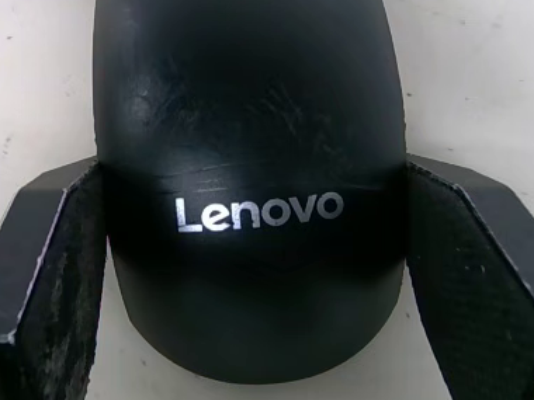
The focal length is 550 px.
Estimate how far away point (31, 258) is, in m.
0.061
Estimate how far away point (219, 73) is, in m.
0.088
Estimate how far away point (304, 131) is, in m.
0.084
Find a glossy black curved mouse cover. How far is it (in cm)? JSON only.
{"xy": [249, 117], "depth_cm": 8.5}
